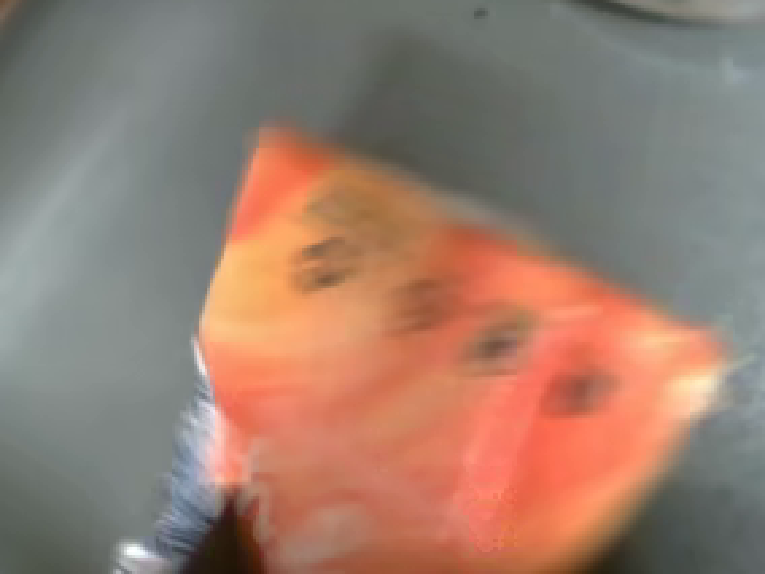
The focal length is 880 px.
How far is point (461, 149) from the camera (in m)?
0.11
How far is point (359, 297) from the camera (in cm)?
7.8
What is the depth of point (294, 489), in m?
0.07
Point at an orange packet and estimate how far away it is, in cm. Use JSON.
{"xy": [461, 394], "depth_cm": 7.3}
